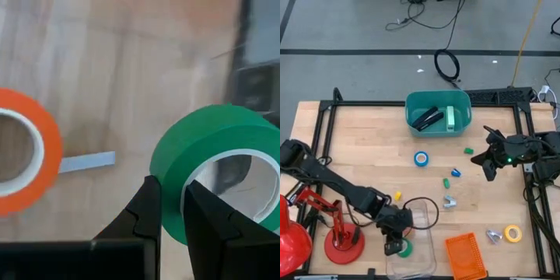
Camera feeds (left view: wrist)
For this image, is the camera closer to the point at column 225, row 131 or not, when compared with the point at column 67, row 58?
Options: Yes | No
Yes
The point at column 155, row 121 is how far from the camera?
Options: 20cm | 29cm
20cm
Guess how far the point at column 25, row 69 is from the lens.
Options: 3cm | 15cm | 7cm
15cm
